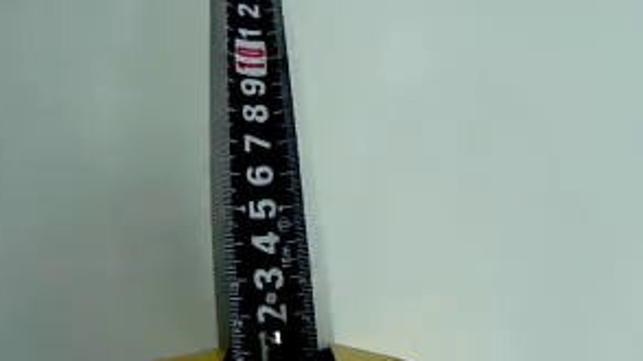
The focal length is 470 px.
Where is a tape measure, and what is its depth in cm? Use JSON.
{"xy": [263, 250], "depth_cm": 12.1}
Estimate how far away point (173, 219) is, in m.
0.143
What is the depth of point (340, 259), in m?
0.136
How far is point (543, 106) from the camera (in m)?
0.153
